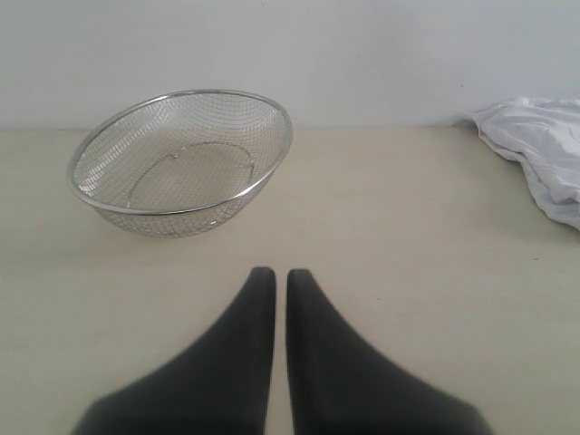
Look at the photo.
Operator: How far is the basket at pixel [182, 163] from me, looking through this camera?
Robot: around 22.9 inches
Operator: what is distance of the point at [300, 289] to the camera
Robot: around 4.3 inches
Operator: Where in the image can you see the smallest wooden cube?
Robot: not in frame
